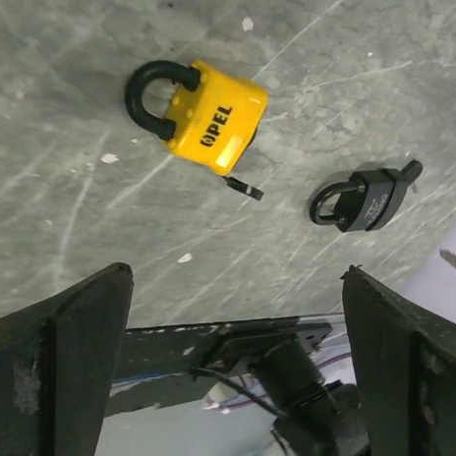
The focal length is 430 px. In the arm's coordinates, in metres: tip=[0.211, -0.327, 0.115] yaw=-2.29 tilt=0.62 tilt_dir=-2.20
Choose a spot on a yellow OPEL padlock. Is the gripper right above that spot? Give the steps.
Yellow OPEL padlock: at (206, 129)
Spot straight below the gripper: (120, 129)
Gap right in the picture ≈ 0.033 m
Gap up in the picture ≈ 0.003 m
Picture right, in the arm's axes = (cos(yaw), sin(yaw)) = (cos(-2.29), sin(-2.29)) = (-0.659, -0.752)
Picture up, in the arm's axes = (-sin(yaw), cos(yaw)) = (0.752, -0.659)
Move = gap right × picture right + gap up × picture up = 0.033 × (-0.659, -0.752) + 0.003 × (0.752, -0.659) = (-0.019, -0.027) m
New position = tip + move = (0.211, -0.327) + (-0.019, -0.027) = (0.192, -0.354) m
Distance to move = √((-0.019)² + (-0.027)²) = 0.033 m
Lined up (within 0.02 m)? 0.033 ≥ 0.02, so no
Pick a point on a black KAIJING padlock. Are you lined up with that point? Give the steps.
Black KAIJING padlock: at (371, 193)
Spot straight below the gripper: (120, 129)
Gap right in the picture ≈ 0.173 m
Gap up in the picture ≈ -0.112 m
Picture right, in the arm's axes = (cos(yaw), sin(yaw)) = (cos(-2.29), sin(-2.29)) = (-0.659, -0.752)
Picture up, in the arm's axes = (-sin(yaw), cos(yaw)) = (0.752, -0.659)
Move = gap right × picture right + gap up × picture up = 0.173 × (-0.659, -0.752) + (-0.112) × (0.752, -0.659) = (-0.198, -0.056) m
New position = tip + move = (0.211, -0.327) + (-0.198, -0.056) = (0.013, -0.383) m
Distance to move = √((-0.198)² + (-0.056)²) = 0.206 m
Lined up (within 0.02 m)? 0.206 ≥ 0.02, so no
